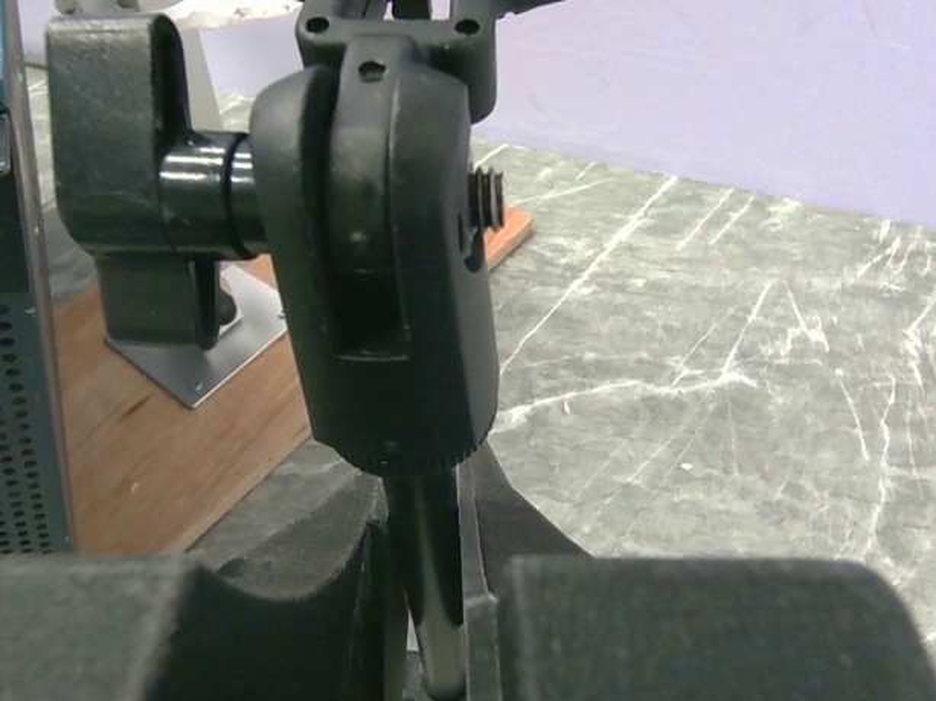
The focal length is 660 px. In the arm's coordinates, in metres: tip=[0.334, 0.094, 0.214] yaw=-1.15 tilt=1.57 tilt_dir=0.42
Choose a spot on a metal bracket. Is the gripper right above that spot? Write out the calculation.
Metal bracket: pixel (188, 369)
Going straight down, the gripper lands at: (437, 445)
Gap right in the picture ≈ -0.180 m
Gap up in the picture ≈ 0.187 m
Picture right, in the arm's axes = (cos(yaw), sin(yaw)) = (cos(-1.15), sin(-1.15)) = (0.408, -0.913)
Picture up, in the arm's axes = (-sin(yaw), cos(yaw)) = (0.913, 0.408)
Move = gap right · picture right + gap up · picture up = -0.180 · (0.408, -0.913) + 0.187 · (0.913, 0.408) = (0.097, 0.241) m
Target = tip + move = (0.334, 0.094) + (0.097, 0.241) = (0.431, 0.335) m
Length of the move = √(0.097² + 0.241²) = 0.260 m
Lined up (within 0.02 m)? 0.260 ≥ 0.02, so no
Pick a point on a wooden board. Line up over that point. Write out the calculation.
Wooden board: pixel (169, 460)
Going straight down, the gripper lands at: (437, 445)
Gap right in the picture ≈ -0.177 m
Gap up in the picture ≈ 0.123 m (as if seen from straight overhead; perspective puts the point's pixel below the landing spot)
Picture right, in the arm's axes = (cos(yaw), sin(yaw)) = (cos(-1.15), sin(-1.15)) = (0.408, -0.913)
Picture up, in the arm's axes = (-sin(yaw), cos(yaw)) = (0.913, 0.408)
Move = gap right · picture right + gap up · picture up = -0.177 · (0.408, -0.913) + 0.123 · (0.913, 0.408) = (0.040, 0.212) m
Target = tip + move = (0.334, 0.094) + (0.040, 0.212) = (0.374, 0.306) m
Length of the move = √(0.040² + 0.212²) = 0.216 m
Lined up already (within 0.02 m)? 0.216 ≥ 0.02, so no
